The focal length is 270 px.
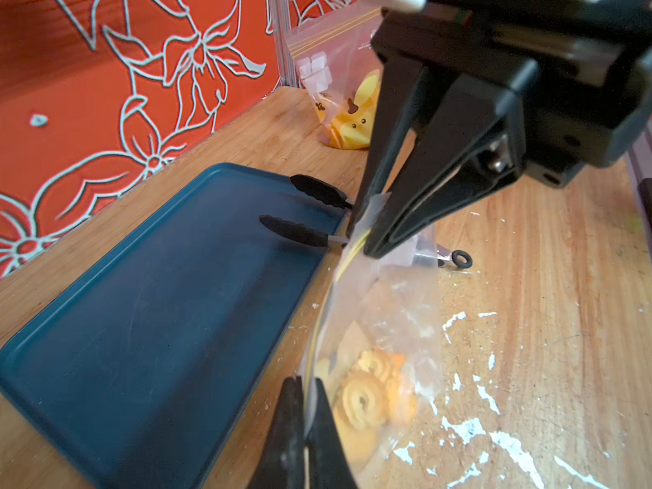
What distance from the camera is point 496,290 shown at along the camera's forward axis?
1.033ft

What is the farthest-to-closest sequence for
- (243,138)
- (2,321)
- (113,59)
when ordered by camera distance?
(243,138) → (113,59) → (2,321)

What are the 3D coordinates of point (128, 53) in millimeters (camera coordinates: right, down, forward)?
(-331, -298, 426)

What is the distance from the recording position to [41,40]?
33.1cm

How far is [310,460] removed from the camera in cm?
6.9

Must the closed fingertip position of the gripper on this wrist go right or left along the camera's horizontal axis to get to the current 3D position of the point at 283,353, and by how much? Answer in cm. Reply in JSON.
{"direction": "left", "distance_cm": 3.7}

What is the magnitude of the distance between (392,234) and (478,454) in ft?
0.657

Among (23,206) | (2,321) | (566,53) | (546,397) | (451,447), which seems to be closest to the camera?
(566,53)

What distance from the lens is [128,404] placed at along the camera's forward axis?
241mm

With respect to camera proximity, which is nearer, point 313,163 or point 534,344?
point 534,344

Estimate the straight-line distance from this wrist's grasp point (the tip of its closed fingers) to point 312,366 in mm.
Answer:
15

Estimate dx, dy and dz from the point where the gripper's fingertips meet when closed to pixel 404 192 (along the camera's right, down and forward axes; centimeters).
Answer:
(4.0, -6.8, 2.3)

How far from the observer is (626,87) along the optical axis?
94 millimetres

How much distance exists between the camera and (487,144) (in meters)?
0.109

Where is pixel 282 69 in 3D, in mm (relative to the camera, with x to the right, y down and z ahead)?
(-129, -476, 775)

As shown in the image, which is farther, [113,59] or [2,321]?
[113,59]

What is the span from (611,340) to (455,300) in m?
0.133

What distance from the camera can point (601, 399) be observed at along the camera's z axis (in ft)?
0.810

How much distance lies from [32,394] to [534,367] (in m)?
0.469

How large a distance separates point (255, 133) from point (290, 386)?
0.570 meters

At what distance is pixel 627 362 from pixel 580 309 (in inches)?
1.98

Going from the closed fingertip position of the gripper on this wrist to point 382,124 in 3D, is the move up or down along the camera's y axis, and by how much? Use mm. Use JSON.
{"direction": "up", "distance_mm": 101}

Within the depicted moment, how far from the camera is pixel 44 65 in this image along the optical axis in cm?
34.1

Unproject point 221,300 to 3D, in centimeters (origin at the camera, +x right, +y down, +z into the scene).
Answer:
(-12.1, 5.9, 30.7)

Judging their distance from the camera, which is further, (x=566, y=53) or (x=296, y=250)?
(x=296, y=250)

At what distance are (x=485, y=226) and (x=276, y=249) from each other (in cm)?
27.4

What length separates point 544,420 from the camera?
23.7cm
